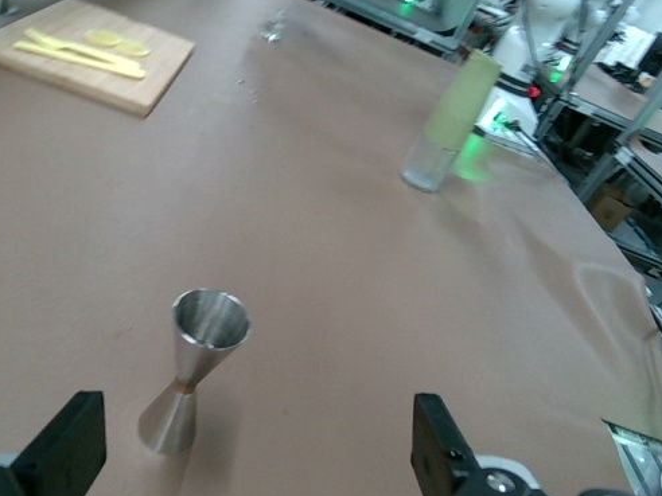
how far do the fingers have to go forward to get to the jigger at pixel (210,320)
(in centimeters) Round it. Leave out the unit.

16

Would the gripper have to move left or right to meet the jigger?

left

